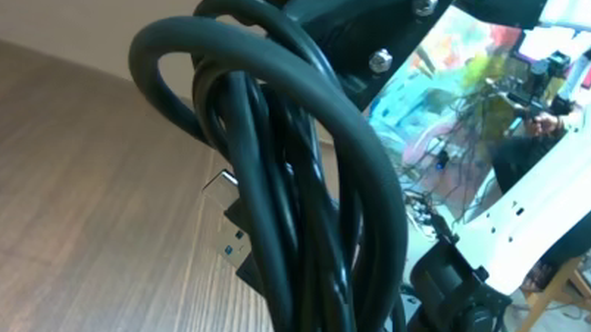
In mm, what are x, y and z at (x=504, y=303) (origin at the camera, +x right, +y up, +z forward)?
(203, -133, 445)

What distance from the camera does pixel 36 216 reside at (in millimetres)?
531

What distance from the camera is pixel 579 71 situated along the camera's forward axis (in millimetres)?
2134

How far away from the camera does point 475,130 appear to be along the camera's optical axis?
2.579 m

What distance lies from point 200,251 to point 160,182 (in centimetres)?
13.6

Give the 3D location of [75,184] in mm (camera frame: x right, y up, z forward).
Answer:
(-264, -23, 598)

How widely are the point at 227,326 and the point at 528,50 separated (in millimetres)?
2352

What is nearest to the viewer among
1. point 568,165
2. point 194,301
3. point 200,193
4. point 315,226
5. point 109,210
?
point 315,226

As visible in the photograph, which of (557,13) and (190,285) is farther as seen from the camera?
(190,285)

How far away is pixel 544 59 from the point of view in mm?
2273

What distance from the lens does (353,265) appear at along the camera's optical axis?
7.8 cm

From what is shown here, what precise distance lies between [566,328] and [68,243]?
2418 millimetres

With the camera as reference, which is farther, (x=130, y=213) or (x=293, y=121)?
(x=130, y=213)

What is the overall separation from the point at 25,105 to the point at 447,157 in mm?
2350

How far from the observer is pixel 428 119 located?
8.545 feet

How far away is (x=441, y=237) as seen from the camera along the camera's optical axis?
0.471 m

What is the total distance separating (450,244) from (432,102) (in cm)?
221.7

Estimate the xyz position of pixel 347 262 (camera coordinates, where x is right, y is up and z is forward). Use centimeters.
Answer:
(0.9, -1.6, 7.7)

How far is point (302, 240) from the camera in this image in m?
0.078

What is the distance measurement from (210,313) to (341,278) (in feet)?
1.488

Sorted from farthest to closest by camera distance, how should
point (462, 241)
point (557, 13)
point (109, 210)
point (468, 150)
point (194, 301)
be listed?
point (468, 150) > point (109, 210) > point (194, 301) > point (462, 241) > point (557, 13)

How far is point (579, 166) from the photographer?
40.1cm

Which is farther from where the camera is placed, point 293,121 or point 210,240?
point 210,240
